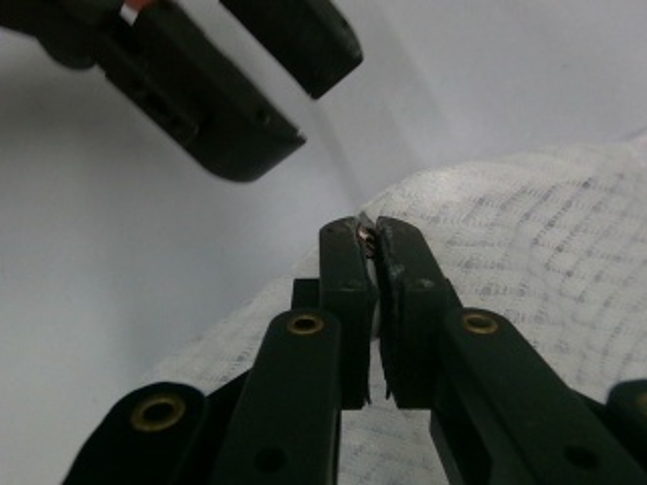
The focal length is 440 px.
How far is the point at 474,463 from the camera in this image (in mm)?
62

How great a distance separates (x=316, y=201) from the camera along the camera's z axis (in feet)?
0.538

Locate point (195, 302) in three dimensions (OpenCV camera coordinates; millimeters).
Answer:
(-45, 21, 157)

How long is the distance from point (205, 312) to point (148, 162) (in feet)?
0.239

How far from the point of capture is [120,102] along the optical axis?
0.204m

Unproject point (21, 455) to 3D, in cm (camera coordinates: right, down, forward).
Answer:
(-10.0, 7.1, 14.9)

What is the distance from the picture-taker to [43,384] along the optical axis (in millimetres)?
157

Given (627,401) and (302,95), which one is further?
(302,95)

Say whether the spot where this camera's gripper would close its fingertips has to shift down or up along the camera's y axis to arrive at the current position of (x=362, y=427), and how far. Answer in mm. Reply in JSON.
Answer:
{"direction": "down", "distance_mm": 47}

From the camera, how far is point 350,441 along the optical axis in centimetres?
12.8

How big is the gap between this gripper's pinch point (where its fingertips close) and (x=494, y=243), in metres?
0.045

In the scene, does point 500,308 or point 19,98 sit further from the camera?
point 19,98

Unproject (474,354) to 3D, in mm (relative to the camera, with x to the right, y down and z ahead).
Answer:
(22, 16, 62)

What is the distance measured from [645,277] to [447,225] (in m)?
0.061

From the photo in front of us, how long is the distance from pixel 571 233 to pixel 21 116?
24.1 centimetres

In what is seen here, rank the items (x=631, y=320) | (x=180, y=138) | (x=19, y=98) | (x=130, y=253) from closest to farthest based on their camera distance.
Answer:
1. (x=180, y=138)
2. (x=631, y=320)
3. (x=130, y=253)
4. (x=19, y=98)

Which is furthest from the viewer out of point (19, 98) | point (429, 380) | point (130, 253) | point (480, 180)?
point (19, 98)

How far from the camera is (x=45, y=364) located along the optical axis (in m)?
0.160

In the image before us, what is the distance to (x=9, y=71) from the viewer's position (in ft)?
0.739

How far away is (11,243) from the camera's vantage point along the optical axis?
0.604 feet

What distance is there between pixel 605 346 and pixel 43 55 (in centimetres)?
27.6

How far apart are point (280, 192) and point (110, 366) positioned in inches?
3.36

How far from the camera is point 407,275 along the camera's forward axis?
0.255 feet

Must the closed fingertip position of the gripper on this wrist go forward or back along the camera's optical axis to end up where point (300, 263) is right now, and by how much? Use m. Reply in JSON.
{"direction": "forward", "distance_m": 0.043}

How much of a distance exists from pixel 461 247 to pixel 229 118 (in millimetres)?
80

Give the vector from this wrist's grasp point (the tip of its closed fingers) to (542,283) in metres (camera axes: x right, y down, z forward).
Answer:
(0.055, 0.007, 0.023)

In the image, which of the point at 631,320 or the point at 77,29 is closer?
the point at 77,29
